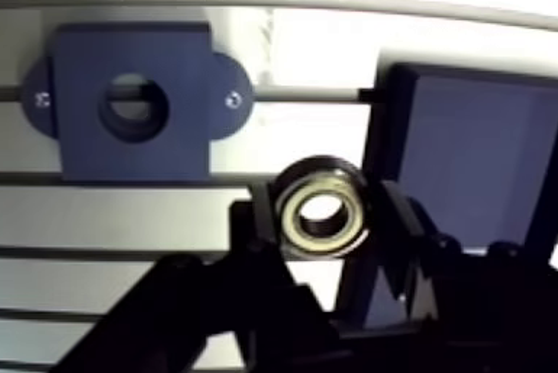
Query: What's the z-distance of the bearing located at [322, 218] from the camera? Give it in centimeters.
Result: approximately 18.7 centimeters
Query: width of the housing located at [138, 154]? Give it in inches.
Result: approximately 3.1 inches
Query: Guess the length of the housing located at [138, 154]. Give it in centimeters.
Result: approximately 11.8 centimeters
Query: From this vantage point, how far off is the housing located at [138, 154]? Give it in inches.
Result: approximately 10.6 inches
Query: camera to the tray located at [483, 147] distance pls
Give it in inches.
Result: approximately 11.9 inches
